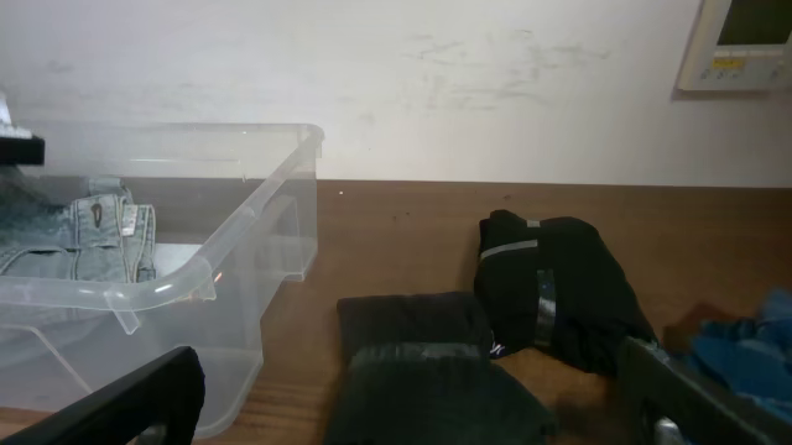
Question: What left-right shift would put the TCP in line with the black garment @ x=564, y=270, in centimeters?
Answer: Right 14.0 centimeters

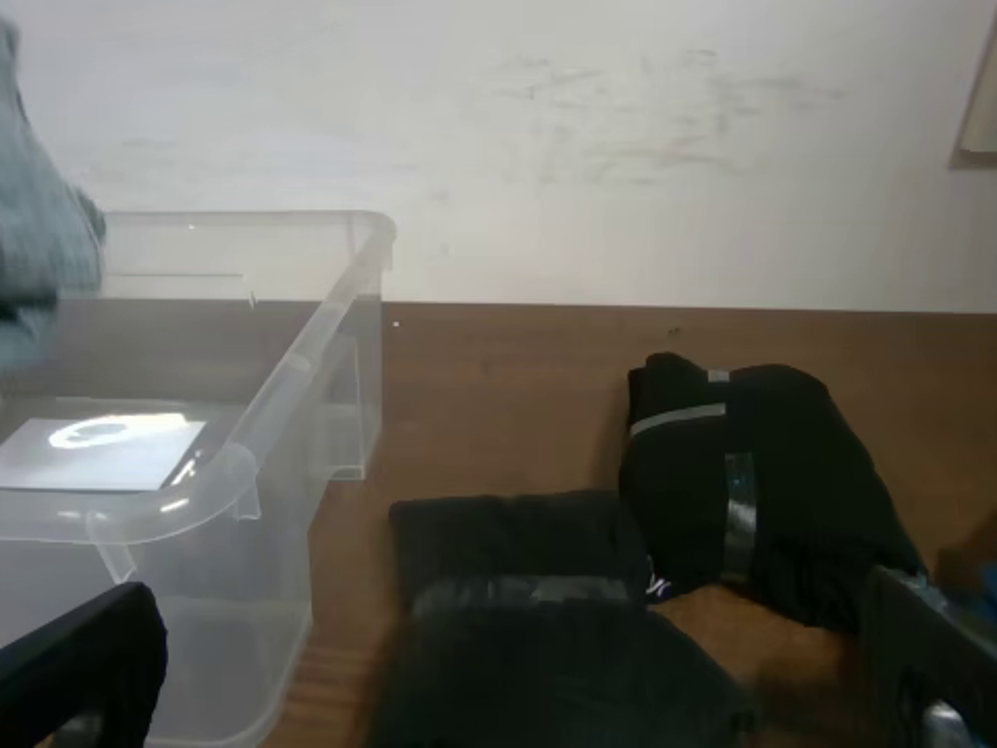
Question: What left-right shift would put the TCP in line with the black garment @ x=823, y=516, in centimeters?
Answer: Right 15.0 centimeters

